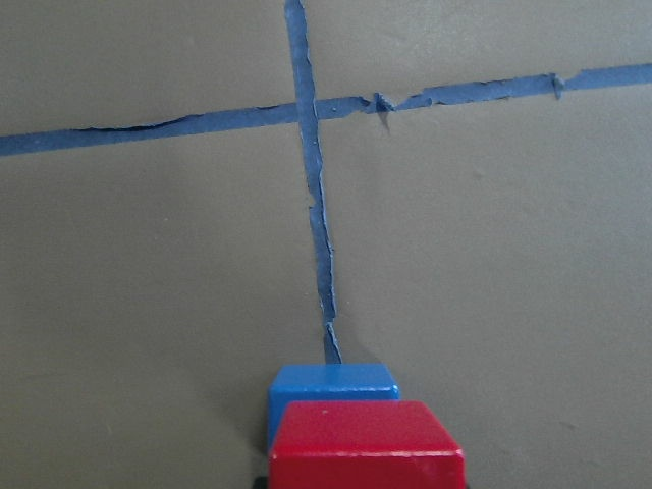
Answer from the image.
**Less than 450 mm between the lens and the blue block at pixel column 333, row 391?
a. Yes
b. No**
a. Yes

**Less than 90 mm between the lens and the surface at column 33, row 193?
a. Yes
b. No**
b. No

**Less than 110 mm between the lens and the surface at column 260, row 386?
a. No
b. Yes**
a. No

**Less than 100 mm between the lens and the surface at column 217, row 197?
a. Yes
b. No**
b. No

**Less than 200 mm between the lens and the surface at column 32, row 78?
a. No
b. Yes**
a. No

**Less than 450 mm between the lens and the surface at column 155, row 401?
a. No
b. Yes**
b. Yes

